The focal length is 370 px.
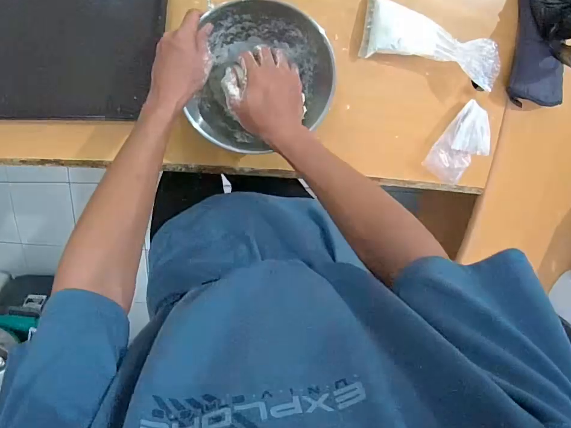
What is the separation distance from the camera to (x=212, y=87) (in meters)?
0.530

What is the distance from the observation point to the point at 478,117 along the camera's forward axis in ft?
2.027

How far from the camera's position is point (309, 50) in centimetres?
51.2

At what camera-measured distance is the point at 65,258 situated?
28.7cm

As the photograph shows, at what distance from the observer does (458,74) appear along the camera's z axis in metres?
0.594

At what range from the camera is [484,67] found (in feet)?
1.775

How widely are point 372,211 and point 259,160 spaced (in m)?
0.282

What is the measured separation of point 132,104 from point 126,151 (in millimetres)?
162

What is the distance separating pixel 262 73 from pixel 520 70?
507 mm

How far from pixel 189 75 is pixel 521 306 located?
0.433 m

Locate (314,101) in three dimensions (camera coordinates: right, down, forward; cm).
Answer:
(4.6, -17.0, 54.3)

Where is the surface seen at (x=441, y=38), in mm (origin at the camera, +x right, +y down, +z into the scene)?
(269, -290, 534)

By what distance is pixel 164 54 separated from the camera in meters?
0.422

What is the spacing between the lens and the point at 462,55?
0.528 m

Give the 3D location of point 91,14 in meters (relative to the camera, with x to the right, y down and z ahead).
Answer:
(-0.281, -0.299, 0.437)

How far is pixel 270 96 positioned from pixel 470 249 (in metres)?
0.620

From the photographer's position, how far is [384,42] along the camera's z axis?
0.519 meters
